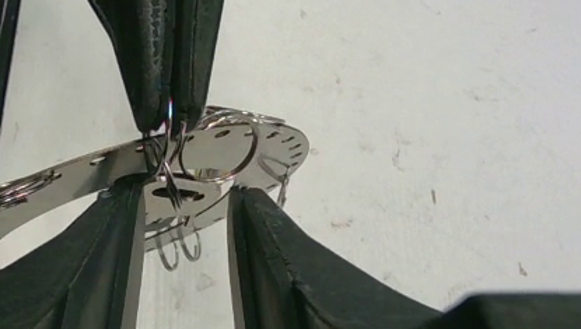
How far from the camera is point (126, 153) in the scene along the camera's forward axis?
0.482 feet

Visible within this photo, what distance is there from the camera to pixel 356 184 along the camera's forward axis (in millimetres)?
502

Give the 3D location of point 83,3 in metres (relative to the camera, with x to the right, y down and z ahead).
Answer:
(-0.165, -0.128, 0.461)

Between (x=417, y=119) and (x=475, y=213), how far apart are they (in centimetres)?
9.2

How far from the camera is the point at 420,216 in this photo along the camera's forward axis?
1.692 feet

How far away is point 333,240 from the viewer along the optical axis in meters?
0.47

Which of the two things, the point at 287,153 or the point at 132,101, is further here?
the point at 287,153

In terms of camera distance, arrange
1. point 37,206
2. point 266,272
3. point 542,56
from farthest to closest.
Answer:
1. point 542,56
2. point 37,206
3. point 266,272

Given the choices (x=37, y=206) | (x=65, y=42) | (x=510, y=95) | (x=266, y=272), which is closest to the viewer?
(x=266, y=272)

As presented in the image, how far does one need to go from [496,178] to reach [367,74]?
14.4cm

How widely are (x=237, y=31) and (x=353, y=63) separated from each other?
0.362ft

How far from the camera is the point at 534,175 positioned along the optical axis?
1.927ft

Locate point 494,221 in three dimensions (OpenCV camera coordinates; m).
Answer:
(0.169, 0.047, 0.546)

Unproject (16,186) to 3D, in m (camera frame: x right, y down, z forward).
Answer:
(-0.069, 0.006, 0.146)

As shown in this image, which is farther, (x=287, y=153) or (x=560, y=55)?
(x=560, y=55)

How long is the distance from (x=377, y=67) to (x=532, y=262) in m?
0.21

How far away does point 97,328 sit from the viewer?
0.299 ft

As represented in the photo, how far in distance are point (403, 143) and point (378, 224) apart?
8.3cm

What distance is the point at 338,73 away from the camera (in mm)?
540

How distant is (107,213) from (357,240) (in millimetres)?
377

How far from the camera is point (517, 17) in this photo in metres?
0.67

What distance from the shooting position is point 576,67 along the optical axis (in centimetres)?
67.6
